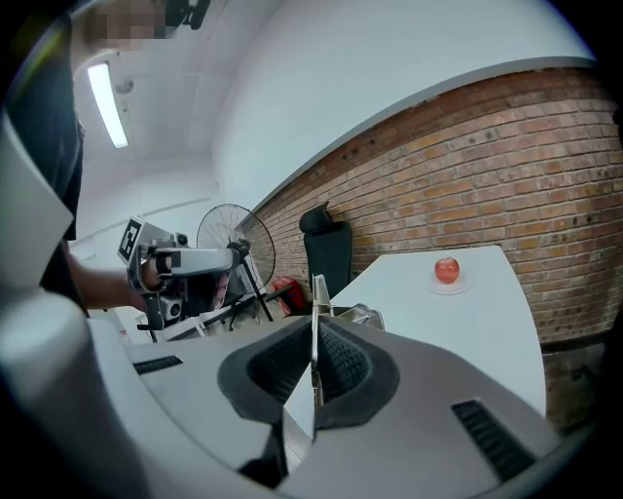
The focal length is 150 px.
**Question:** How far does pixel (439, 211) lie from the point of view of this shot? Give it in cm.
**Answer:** 56.0cm

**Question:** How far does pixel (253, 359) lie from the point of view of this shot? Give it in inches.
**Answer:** 2.1in

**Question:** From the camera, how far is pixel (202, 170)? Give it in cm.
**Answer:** 238.1cm

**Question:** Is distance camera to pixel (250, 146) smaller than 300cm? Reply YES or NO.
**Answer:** YES

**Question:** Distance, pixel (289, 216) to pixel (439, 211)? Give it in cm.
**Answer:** 121.0cm

